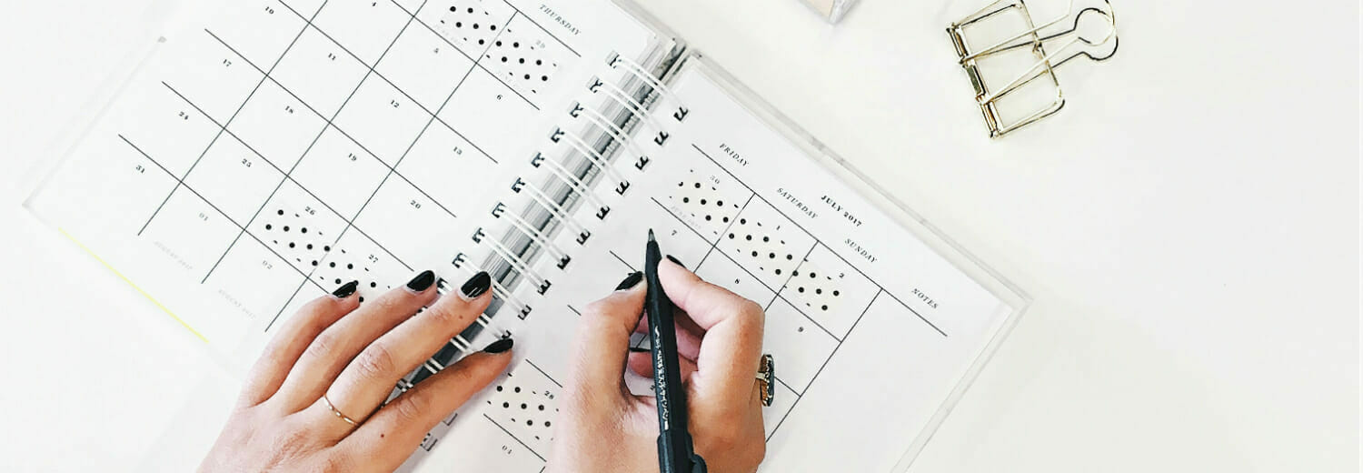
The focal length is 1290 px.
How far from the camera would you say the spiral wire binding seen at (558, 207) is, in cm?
50.2 centimetres

